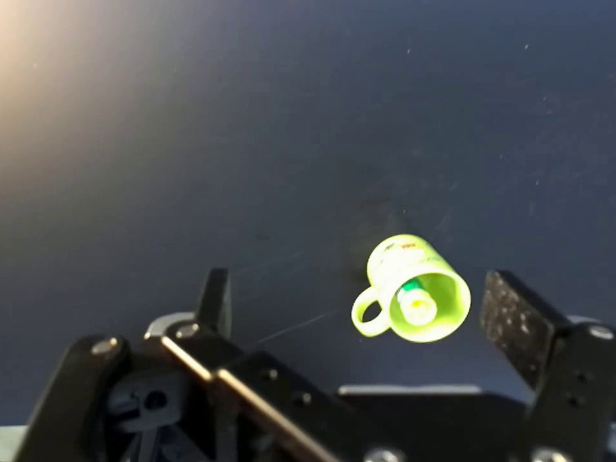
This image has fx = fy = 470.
Not the pixel distance, the real one: how far is point (104,91) from point (557,357)? Measure in inches. Roughly is fine.
I'd say 19 in.

Estimate the camera's range to point (475,173). Measure in inches. Roughly is fine.
Roughly 22 in.

For this image, is the camera closer to point (276,276) or not, when compared with point (235,95)? Return a boolean.
False

Please tell me the depth of point (557,357) as seen from the camera. Measure in inches. Roughly is fine.
Its depth is about 4 in.

closer to camera: point (367,270) or point (104,91)?
point (104,91)

In this picture, how far from the camera is point (18,412)? Measure in inches. Roughly is fine.
Somewhere near 24 in.

Kindly provide the distance between point (18,412) and point (235,95). Measure in inches. Roughly is fine.
About 20 in apart.

Estimate how far point (475,173) lies from point (367,270) in the physical scene. Measure in inches. Roughly is fine.
Close to 6 in.

